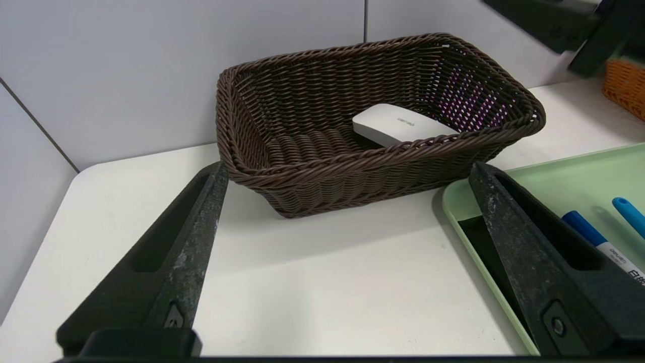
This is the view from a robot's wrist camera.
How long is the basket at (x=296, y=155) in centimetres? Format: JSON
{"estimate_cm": 29.5}
